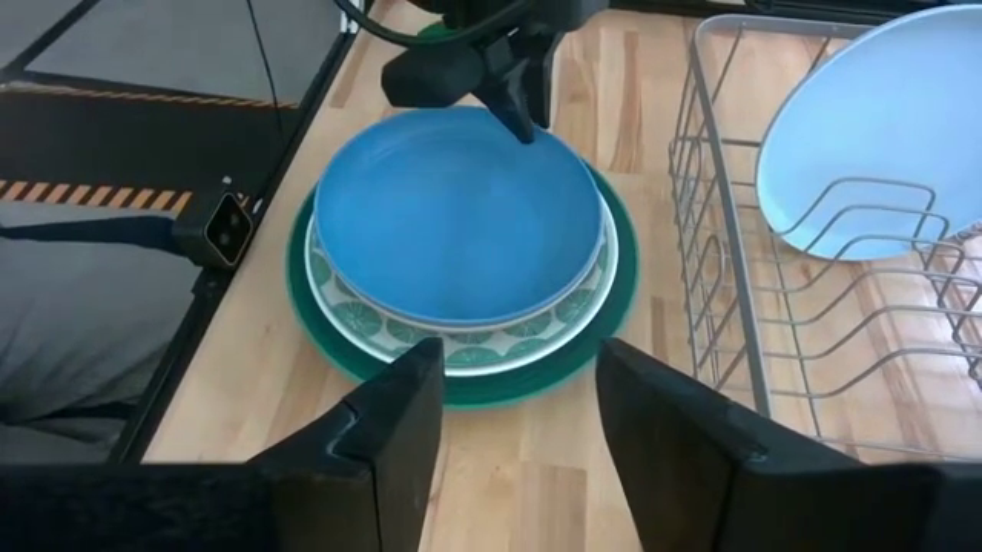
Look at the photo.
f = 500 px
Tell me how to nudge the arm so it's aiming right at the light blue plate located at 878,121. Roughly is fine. 10 inches to the right, then 1 inch up
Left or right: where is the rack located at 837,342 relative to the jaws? right
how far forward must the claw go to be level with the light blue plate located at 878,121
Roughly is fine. 10 inches
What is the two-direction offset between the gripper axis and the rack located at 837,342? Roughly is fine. 9 inches to the right / 5 inches down
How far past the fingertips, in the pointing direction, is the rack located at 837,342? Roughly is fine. 9 inches
